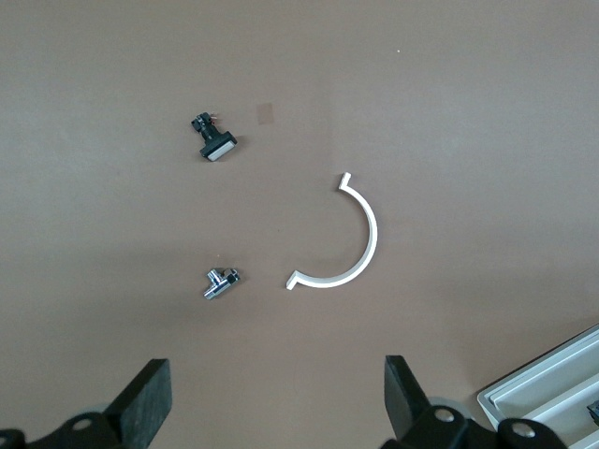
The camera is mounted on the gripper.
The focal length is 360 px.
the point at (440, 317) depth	0.578 metres
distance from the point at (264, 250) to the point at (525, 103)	0.452 metres
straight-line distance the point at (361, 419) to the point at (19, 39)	0.771 metres
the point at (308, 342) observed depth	0.577 metres
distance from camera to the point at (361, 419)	0.596 metres
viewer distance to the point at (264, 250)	0.556 metres
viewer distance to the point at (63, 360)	0.567 metres
